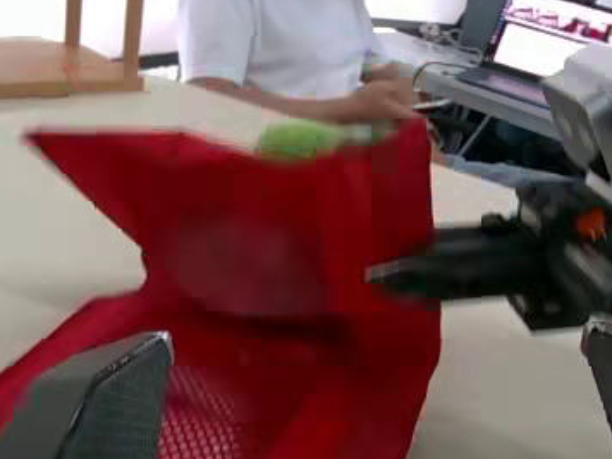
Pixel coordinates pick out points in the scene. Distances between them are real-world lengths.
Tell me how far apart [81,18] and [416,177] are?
0.63 metres

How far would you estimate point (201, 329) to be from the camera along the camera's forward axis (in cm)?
32.5

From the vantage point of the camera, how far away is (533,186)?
29.5 cm

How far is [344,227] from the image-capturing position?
0.866 ft

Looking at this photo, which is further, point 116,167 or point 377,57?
point 377,57

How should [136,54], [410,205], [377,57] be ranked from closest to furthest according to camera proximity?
[410,205], [136,54], [377,57]

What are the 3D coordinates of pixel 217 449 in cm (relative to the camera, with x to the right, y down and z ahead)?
(-3.5, 8.6, 26.0)

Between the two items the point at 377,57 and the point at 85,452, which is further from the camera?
the point at 377,57

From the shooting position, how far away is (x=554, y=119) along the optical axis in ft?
0.99

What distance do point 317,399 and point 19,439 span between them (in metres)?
0.24

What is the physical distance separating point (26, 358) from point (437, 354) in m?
0.19

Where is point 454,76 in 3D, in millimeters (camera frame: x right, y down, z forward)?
(295, -298, 1362)

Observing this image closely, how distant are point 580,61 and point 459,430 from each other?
6.59 inches

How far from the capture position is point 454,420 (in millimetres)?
311

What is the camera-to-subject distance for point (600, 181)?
28.6cm

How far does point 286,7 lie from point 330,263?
0.85 meters

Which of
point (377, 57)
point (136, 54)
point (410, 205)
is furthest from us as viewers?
point (377, 57)

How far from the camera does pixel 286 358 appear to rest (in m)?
0.32

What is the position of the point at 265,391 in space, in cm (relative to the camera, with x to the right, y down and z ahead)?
(-1.8, 7.2, 29.6)

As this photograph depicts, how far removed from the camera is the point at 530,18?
1.43 meters

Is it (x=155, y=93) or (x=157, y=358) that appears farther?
(x=155, y=93)

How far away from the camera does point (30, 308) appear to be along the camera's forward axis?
0.32 m
